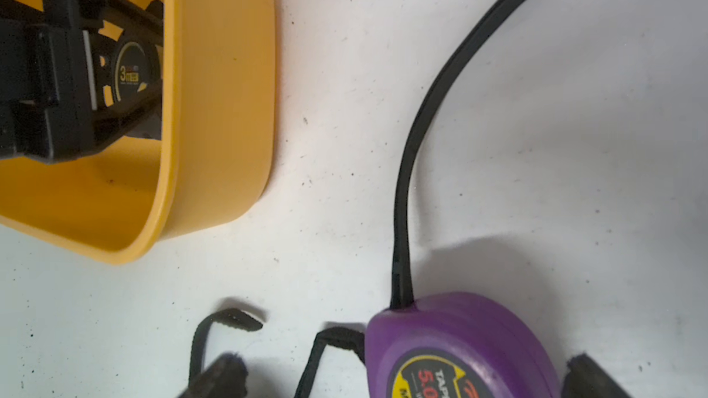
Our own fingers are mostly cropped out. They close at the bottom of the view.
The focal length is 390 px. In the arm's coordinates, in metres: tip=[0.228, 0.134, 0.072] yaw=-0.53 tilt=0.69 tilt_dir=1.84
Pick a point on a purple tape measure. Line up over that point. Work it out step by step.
Purple tape measure: at (464, 384)
Going straight down, the gripper lands at: (462, 316)
Offset right in the picture ~ 0.003 m
Offset up in the picture ~ -0.018 m
Picture right, in the arm's axes = (cos(yaw), sin(yaw)) = (cos(-0.53), sin(-0.53)) = (0.863, -0.506)
Picture up, in the arm's axes = (-sin(yaw), cos(yaw)) = (0.506, 0.863)
Move = offset right * picture right + offset up * picture up = 0.003 * (0.863, -0.506) + (-0.018) * (0.506, 0.863) = (-0.007, -0.017) m
New position = tip + move = (0.228, 0.134) + (-0.007, -0.017) = (0.221, 0.117) m
Length of the move = sqrt((-0.007)**2 + (-0.017)**2) = 0.018 m
Lined up already (within 0.02 m)? 0.018 < 0.02, so yes
